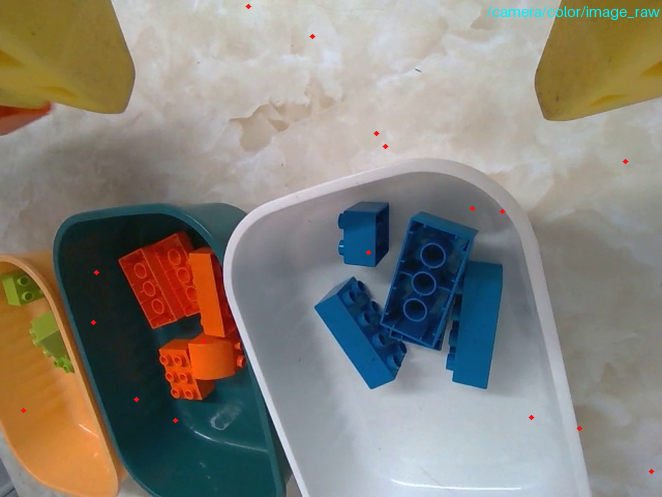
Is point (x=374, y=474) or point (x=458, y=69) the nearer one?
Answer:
Point (x=458, y=69).
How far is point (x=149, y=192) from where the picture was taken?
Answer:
Roughly 12.9 inches.
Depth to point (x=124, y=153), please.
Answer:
Roughly 12.9 inches.
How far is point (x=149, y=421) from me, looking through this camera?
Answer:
Roughly 14.2 inches.
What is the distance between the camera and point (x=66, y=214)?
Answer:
Roughly 14.9 inches.
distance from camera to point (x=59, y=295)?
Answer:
Roughly 12.5 inches.
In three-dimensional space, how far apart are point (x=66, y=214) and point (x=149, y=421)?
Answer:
Roughly 8.1 inches.
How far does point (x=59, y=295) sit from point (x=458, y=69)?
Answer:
Roughly 13.0 inches.
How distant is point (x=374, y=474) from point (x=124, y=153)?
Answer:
Roughly 12.4 inches.
